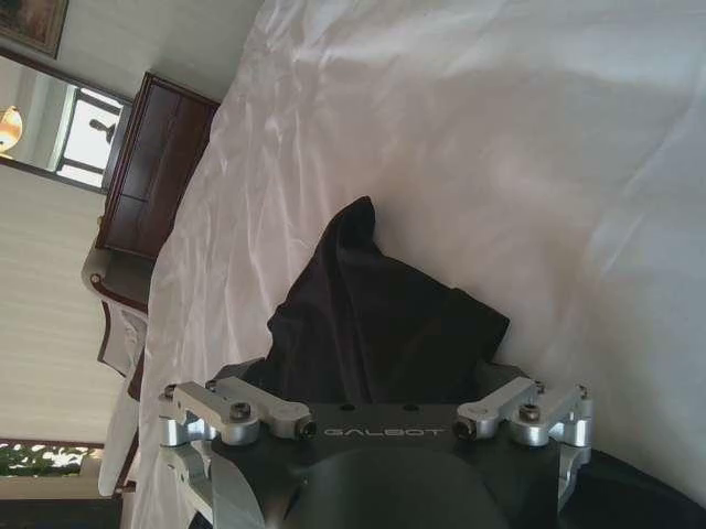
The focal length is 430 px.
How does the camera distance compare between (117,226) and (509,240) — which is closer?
(509,240)

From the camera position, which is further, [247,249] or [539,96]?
[247,249]

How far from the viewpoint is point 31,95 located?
2.660m

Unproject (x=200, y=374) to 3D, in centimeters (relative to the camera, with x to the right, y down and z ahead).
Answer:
(-21.6, 15.6, 63.0)

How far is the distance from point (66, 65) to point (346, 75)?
303.1 cm

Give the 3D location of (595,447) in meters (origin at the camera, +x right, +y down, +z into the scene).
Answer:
(0.095, 0.069, 0.165)

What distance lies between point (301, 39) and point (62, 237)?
3.128 meters

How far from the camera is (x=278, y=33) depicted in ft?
2.832

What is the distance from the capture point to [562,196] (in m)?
0.202

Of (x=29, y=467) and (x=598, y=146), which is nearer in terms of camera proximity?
(x=598, y=146)

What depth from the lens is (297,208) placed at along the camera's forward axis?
475 millimetres

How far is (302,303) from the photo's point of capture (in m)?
0.396

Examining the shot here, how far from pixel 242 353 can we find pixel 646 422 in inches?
17.02

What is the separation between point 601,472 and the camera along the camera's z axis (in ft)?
0.494

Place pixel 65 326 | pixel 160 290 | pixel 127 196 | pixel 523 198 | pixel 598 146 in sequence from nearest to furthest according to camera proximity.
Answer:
pixel 598 146 → pixel 523 198 → pixel 160 290 → pixel 127 196 → pixel 65 326

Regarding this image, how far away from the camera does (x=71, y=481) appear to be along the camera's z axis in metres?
4.444

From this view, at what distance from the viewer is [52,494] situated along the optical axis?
415.5cm

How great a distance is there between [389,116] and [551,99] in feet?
0.538

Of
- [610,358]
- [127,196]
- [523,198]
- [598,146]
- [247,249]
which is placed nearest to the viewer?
[610,358]

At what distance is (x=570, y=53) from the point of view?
0.215 meters

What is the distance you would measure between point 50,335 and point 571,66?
402.5 cm

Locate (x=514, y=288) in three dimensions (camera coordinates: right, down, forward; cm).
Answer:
(8.2, 1.0, 21.3)

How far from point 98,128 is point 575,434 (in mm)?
3375
